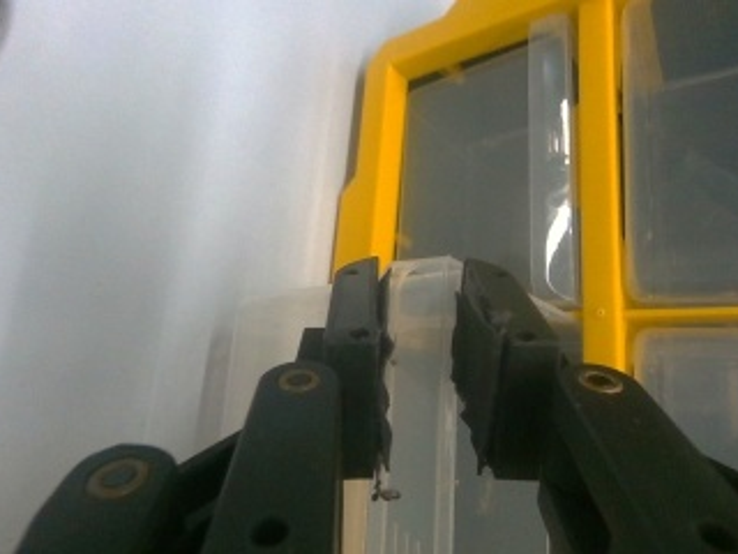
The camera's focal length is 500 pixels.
Question: How far off is the surface at (596, 328) from whoever took this picture? Use a full sentence.
Answer: The estimated depth of the surface at (596, 328) from the camera is 16.1 centimeters.

Question: How far into the scene is the surface at (400, 236), counting from the camera? Tell me briefly.
Answer: The depth at the surface at (400, 236) is 22.8 centimeters.

Question: closer one? the surface at (187, 430) / the surface at (510, 190)
Use a full sentence.
Answer: In the depth comparison of the surface at (187, 430) and the surface at (510, 190), the closer one is the surface at (187, 430).

Question: What is the depth value of the surface at (612, 174)? Use a full sentence.
Answer: Relative to the camera, the surface at (612, 174) sits at a depth of 17.1 centimeters.

Question: Would you say the surface at (536, 229) sits under 40 centimeters away from the camera? Yes or no?
Answer: Yes.

Question: Determine the distance from the surface at (596, 328) to the surface at (192, 190). Reply in plain English.
Answer: Straight-line distance, the surface at (596, 328) to the surface at (192, 190): 14.4 centimeters.

Question: Tell me how far into the scene the surface at (192, 190) sits, measured from the camera. Use a full sentence.
Answer: The camera is separated from the surface at (192, 190) by 17.7 centimeters.

